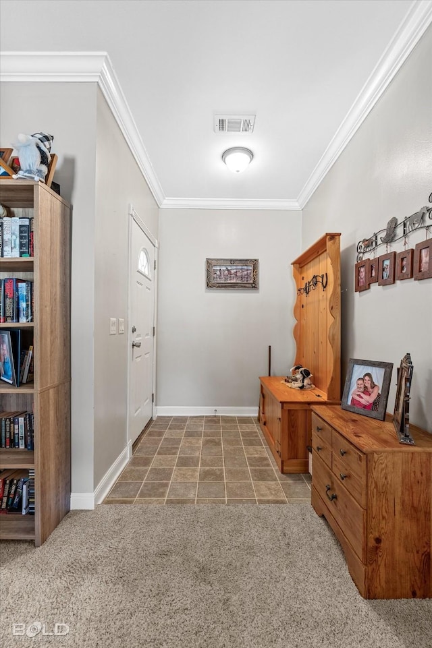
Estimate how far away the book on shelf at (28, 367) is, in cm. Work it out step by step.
Opposite edges: (30, 345), (26, 383)
Physical size ≈ 21.2 cm
Apparent size = √((30 − 26)² + (383 − 345)²) = 38 px
Focal length ≈ 300 px
Distance = focal length × physical size / apparent size = 300 × 21.2 / 38 = 167.4 cm
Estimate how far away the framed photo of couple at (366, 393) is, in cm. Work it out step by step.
Opposite edges: (372, 360), (363, 415)
Physical size ≈ 31.9 cm
Apparent size = √((372 − 363)² + (415 − 360)²) = 56 px
Distance = focal length × physical size / apparent size = 300 × 31.9 / 56 = 170.9 cm
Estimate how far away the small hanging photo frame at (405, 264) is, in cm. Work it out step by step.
Opposite edges: (404, 250), (404, 280)
Physical size ≈ 16.5 cm
Apparent size = 280 − 250 = 30 px
Distance = focal length × physical size / apparent size = 300 × 16.5 / 30 = 165.0 cm
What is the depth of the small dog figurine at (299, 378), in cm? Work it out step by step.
Opposite edges: (284, 380), (312, 380)
Physical size ≈ 25.6 cm
Apparent size = 312 − 284 = 28 px
Distance = focal length × physical size / apparent size = 300 × 25.6 / 28 = 274.3 cm
